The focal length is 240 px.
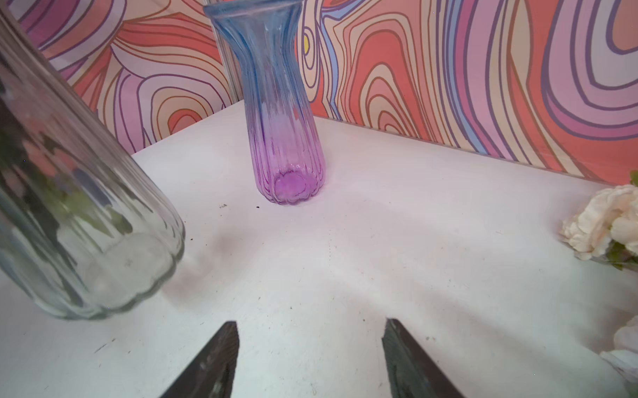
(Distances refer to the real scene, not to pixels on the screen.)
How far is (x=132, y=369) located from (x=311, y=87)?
557mm

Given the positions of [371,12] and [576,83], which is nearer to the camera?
[576,83]

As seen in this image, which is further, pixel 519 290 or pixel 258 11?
pixel 519 290

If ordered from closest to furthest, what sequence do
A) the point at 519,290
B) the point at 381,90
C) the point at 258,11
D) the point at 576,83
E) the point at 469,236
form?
the point at 258,11, the point at 519,290, the point at 469,236, the point at 576,83, the point at 381,90

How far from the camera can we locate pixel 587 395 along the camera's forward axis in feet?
0.568

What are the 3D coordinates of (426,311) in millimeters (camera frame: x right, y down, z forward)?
(99, 97, 221)

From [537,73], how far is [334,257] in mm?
362

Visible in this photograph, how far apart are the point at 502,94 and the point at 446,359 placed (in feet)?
1.187

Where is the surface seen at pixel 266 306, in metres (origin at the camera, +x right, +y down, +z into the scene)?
(-0.054, 0.102, 0.237)

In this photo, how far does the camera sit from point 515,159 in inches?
15.43

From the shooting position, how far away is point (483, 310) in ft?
0.714

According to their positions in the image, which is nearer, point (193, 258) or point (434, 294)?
point (434, 294)

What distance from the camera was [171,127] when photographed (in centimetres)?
61.0

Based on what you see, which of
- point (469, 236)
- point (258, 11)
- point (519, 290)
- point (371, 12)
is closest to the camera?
point (258, 11)

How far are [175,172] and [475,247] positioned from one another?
48.5 centimetres

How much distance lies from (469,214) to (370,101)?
29.7 centimetres

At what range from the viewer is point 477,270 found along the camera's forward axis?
0.807ft

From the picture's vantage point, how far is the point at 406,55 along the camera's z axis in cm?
41.5

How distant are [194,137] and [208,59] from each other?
245 millimetres

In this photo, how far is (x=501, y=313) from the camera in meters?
0.215

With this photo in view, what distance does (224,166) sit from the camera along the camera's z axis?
1.419ft

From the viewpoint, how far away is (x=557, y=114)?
33.8 centimetres

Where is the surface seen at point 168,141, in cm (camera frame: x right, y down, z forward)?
(-35.4, -12.7, 54.0)
